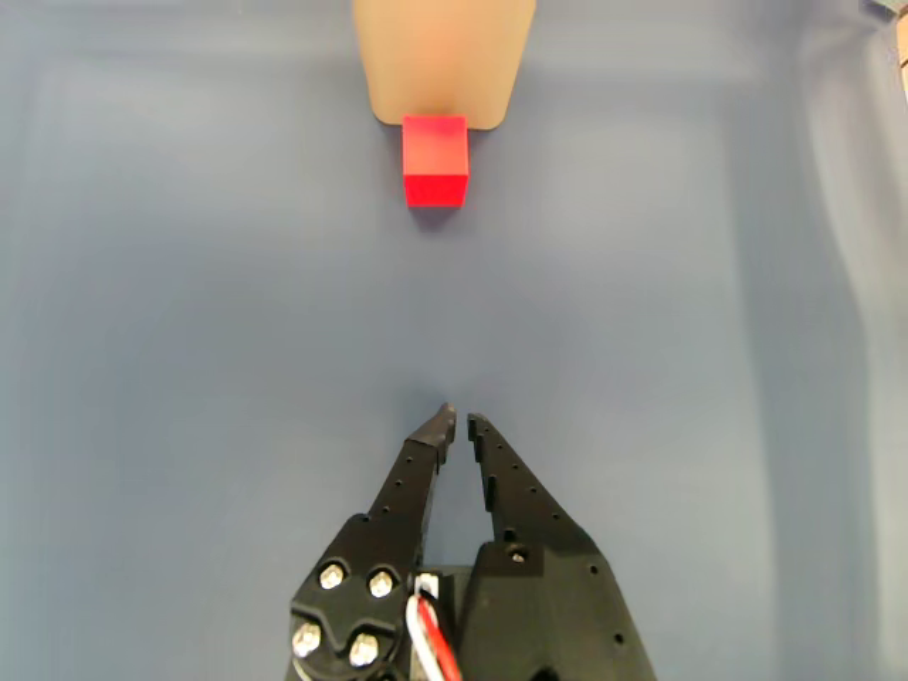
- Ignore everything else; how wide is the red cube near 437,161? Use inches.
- 1.2 inches, roughly.
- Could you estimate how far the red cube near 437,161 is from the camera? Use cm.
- 16.2 centimeters from the camera.
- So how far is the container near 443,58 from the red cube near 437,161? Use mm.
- I'd say 44 millimeters.
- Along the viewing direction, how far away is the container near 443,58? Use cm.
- Looks like 15.6 centimeters.
